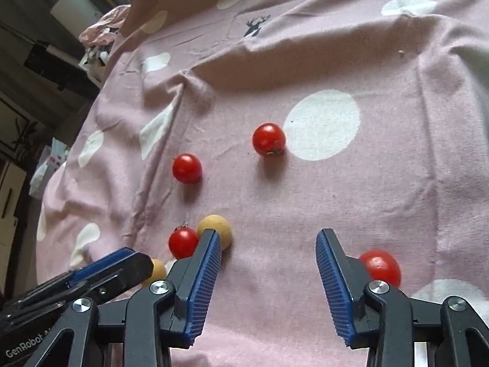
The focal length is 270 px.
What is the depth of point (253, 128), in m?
0.26
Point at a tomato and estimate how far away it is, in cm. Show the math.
Pixel: (268, 138)
Edges: (252, 139), (285, 139)
Size in the image = 285 - 252 = 33 px
True size: about 2.7 cm
Distance = focal length * true size / size in the image = 270 * 2.7 / 33 = 22.1 cm
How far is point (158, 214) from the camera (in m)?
0.25
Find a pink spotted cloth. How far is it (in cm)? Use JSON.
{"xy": [335, 3], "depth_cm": 28.4}
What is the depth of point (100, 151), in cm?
36.2
